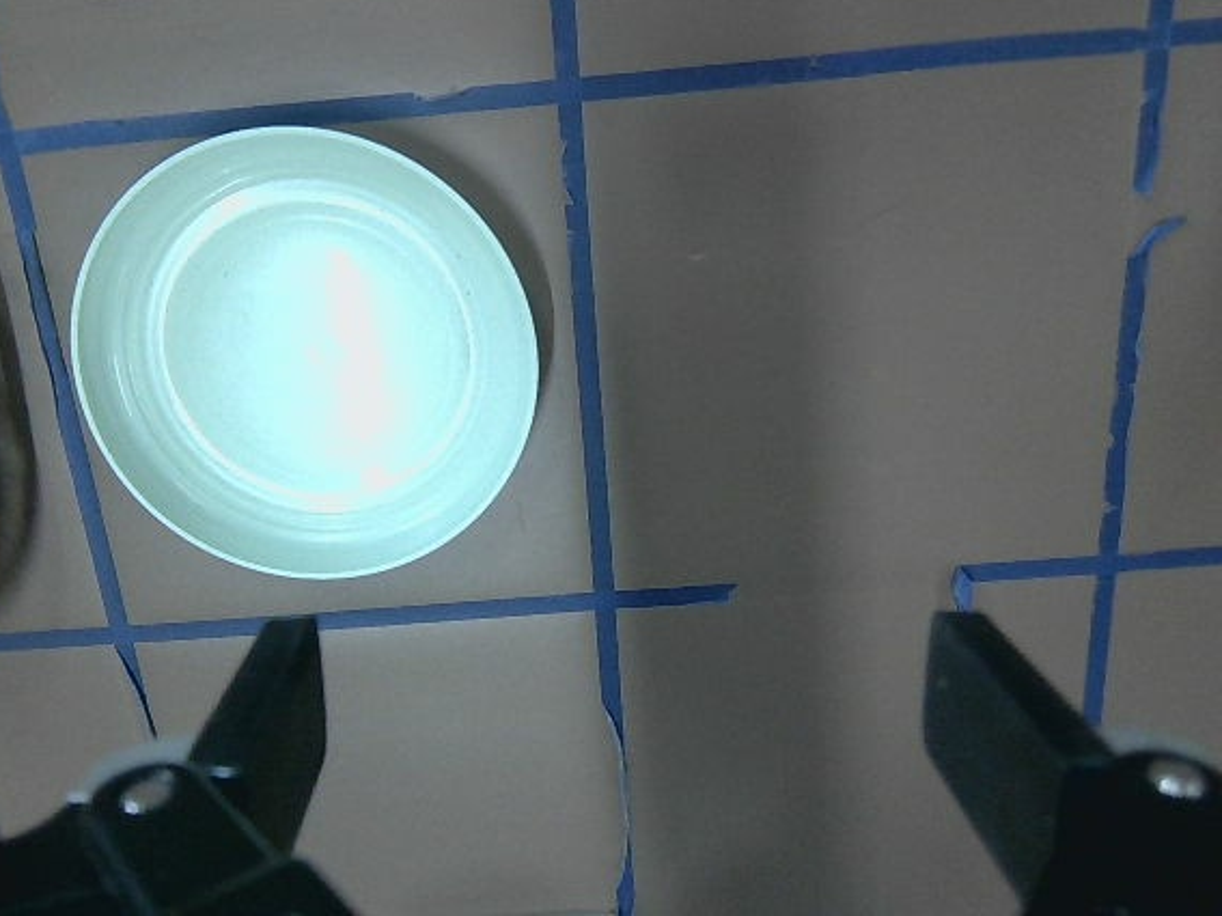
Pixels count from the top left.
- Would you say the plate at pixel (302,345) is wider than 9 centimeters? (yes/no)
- yes
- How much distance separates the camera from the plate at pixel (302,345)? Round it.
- around 0.44 meters
